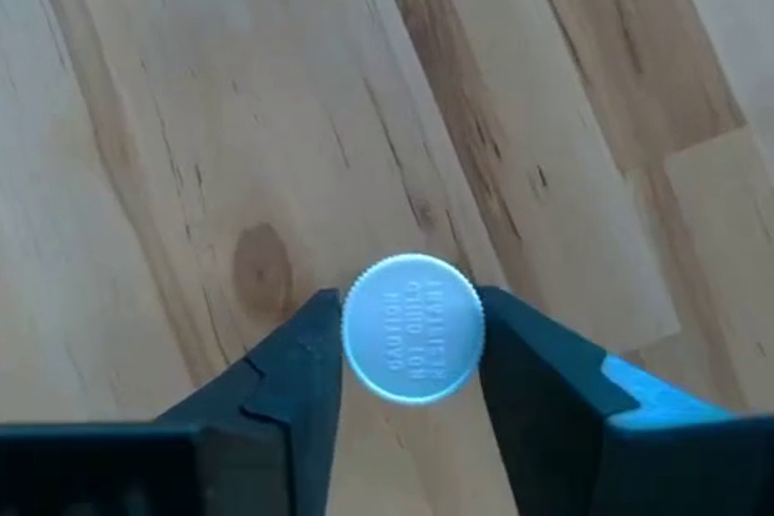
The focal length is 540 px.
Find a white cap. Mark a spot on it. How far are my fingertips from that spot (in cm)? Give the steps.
Where the fingertips would meet: at (415, 308), depth ≈ 10.9 cm
White cap: at (413, 333), depth ≈ 9.7 cm
Forward = object depth - fingertip depth = 9.7 - 10.9 = -1.2 cm
Right of the fingertips ≈ -0.2 cm
Down from the fingertips ≈ 0.3 cm
Straight-line distance = √(forward² + right² + down²) = √((-1.2)² + (-0.2)² + 0.3²) = 1.3 cm
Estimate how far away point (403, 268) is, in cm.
10.0
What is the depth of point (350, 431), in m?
0.152
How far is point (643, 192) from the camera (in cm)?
16.0
